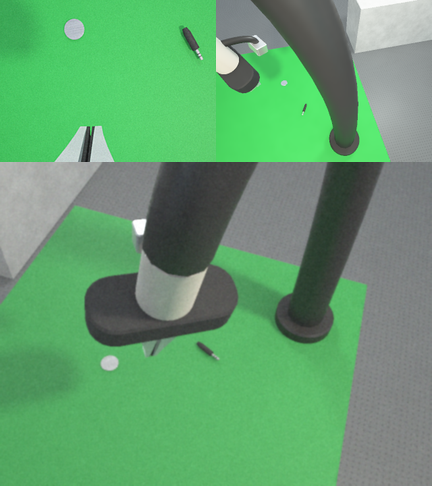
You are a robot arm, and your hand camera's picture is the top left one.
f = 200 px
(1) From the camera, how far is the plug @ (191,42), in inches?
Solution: about 9.2 inches
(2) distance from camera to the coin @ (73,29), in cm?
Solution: about 25.1 centimeters
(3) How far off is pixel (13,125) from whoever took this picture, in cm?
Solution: about 27.3 centimeters
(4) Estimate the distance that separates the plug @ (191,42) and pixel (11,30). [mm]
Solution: about 221 millimeters
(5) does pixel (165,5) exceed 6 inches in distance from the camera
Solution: yes
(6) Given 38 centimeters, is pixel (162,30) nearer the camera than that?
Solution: yes
